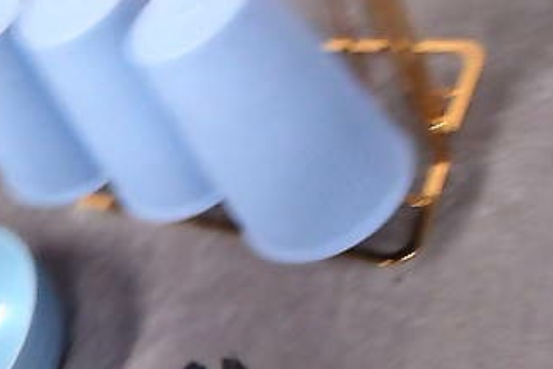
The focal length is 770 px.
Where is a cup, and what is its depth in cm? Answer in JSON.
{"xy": [311, 166], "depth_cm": 28.8}
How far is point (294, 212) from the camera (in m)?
0.301
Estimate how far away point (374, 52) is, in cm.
42.4
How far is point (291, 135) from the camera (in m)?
0.281
